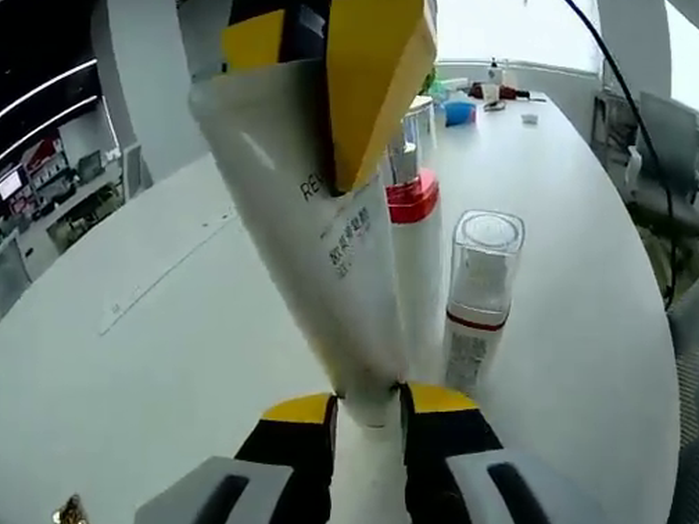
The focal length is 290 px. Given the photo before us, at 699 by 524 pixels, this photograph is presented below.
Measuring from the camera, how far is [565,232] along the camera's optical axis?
27.4 centimetres

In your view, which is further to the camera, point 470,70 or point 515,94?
point 470,70

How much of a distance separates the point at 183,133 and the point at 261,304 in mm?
2824

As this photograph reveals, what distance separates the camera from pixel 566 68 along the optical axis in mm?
1304

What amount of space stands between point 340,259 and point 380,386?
6.4 cm

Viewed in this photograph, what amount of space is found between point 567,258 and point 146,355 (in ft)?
1.461

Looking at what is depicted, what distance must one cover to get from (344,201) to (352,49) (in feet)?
0.125

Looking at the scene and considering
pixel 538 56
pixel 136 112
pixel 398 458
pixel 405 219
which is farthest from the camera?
pixel 136 112

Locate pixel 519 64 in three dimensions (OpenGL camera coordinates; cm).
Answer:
(121.6, 141.3, -149.5)

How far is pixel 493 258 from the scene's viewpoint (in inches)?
3.85

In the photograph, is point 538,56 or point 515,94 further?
point 538,56

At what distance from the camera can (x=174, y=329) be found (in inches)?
10.38

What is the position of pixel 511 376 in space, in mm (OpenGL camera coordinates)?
(111, -81, -171)

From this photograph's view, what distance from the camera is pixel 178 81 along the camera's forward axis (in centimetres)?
205.1

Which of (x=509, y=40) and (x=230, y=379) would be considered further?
(x=509, y=40)

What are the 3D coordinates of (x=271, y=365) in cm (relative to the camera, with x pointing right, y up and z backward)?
(-6.2, -8.2, -21.8)

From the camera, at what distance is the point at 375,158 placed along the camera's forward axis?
0.064 m

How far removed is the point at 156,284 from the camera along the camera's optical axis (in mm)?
334

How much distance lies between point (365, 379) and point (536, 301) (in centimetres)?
19.1

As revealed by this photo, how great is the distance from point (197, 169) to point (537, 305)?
90.2 centimetres

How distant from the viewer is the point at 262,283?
0.299 metres

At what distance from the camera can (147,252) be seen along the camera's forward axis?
0.412m

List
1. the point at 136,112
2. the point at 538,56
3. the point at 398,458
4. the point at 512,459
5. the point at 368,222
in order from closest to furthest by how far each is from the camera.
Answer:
the point at 512,459 → the point at 368,222 → the point at 398,458 → the point at 538,56 → the point at 136,112
